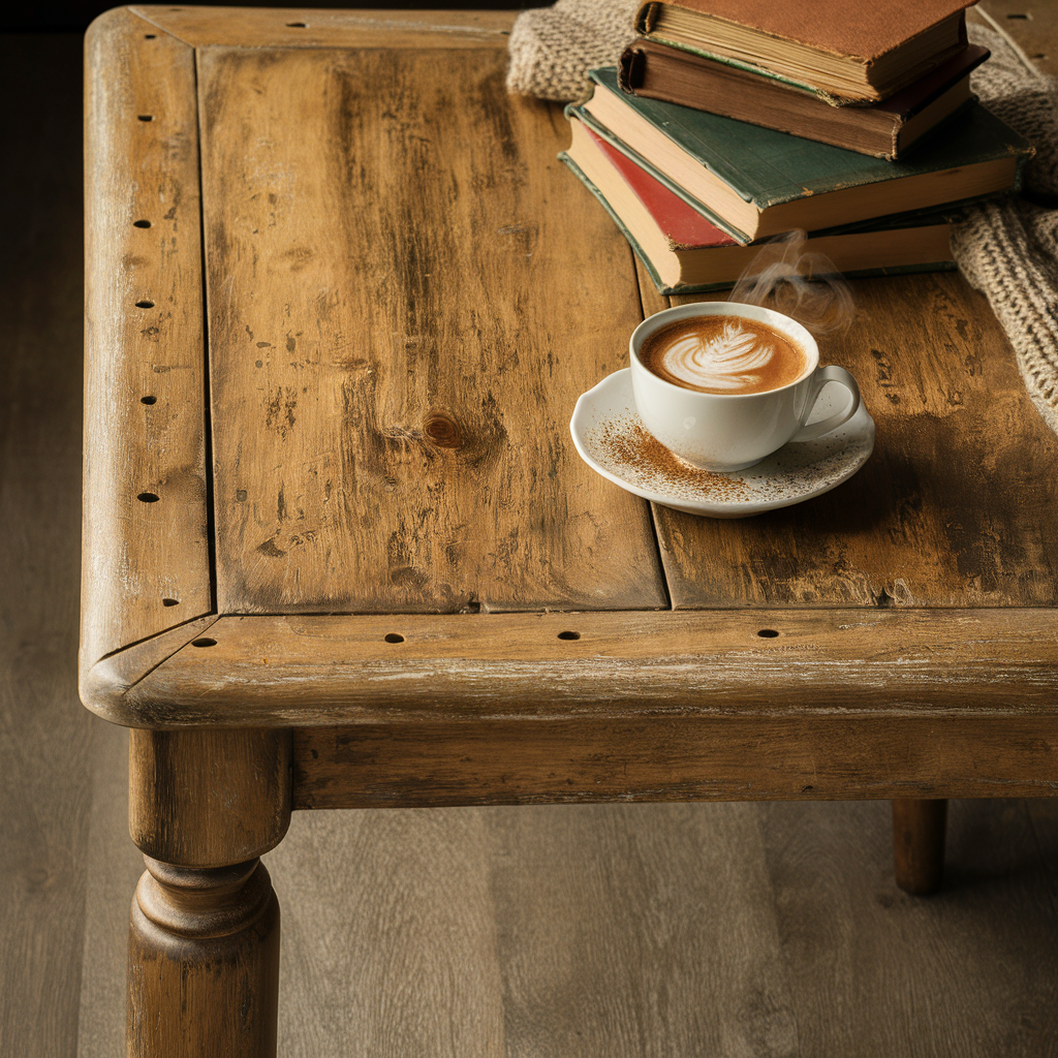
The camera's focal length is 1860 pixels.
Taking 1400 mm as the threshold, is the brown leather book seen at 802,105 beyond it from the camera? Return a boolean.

false

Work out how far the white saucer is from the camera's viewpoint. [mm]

870 mm

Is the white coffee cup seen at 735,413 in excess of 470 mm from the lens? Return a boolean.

true

